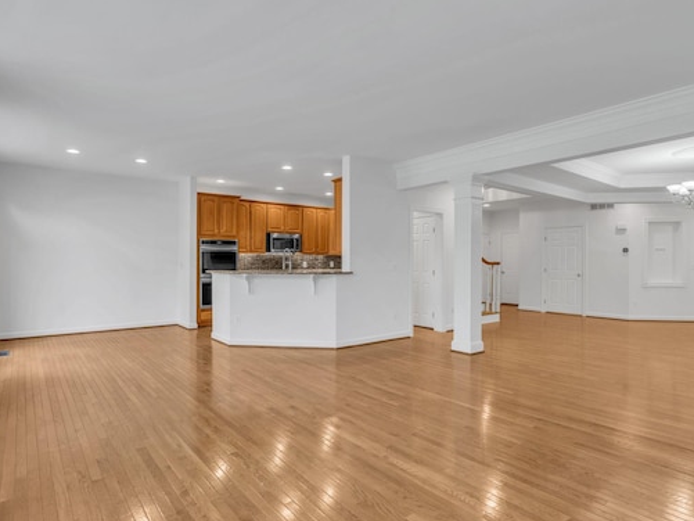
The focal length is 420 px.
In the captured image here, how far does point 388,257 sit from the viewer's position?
21.3ft

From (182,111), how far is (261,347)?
3.23 metres

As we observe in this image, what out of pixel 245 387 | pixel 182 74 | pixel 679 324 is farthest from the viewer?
pixel 679 324

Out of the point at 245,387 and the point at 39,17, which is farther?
the point at 245,387

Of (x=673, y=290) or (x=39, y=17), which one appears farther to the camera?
(x=673, y=290)

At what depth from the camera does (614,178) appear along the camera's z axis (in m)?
7.81

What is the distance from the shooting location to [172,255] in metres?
7.78

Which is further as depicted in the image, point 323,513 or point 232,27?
point 232,27

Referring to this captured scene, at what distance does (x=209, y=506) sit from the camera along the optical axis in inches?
79.9

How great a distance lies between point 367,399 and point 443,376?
47.2 inches

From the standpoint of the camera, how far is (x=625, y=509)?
216 cm

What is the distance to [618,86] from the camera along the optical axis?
12.2 ft

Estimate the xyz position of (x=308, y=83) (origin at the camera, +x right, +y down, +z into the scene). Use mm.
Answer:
(-338, -1489, 3530)

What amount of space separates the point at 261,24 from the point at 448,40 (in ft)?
4.12

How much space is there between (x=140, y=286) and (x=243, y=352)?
3.15 metres

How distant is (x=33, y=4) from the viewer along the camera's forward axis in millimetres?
2382

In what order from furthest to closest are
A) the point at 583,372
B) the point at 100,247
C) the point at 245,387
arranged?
the point at 100,247 → the point at 583,372 → the point at 245,387

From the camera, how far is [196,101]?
3.88m

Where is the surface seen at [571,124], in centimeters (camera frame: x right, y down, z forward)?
(233, -142, 456)

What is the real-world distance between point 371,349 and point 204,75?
3.99 meters

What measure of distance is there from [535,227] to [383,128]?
7.02m

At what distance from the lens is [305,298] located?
5890 mm

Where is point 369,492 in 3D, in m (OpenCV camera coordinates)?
(0.11, 1.24, 2.22)
